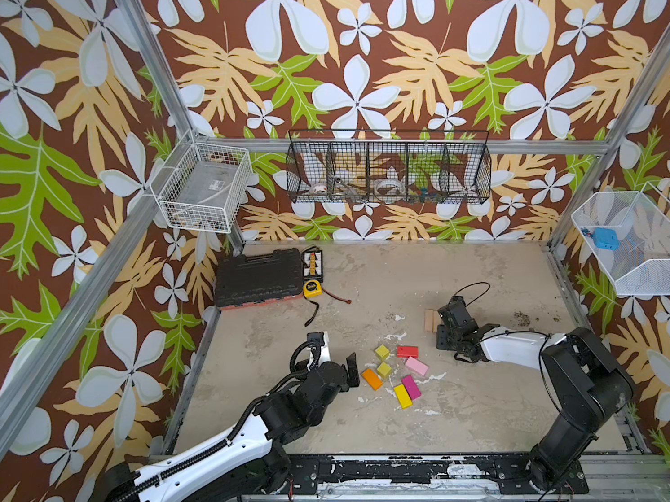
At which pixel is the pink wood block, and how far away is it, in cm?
(412, 363), 92.2 cm
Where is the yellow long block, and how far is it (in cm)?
(403, 396), 87.1 cm
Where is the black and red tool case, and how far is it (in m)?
(241, 279), 1.071 m
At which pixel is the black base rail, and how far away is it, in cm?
(487, 473), 76.0 cm
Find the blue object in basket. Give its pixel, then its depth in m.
(604, 237), 0.876 m
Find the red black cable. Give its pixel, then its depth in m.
(347, 300), 1.066 m
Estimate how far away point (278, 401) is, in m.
0.594
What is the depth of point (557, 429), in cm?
58.3
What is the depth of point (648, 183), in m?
0.818
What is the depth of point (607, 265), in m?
0.948
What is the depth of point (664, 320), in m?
0.768
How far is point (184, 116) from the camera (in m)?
0.877
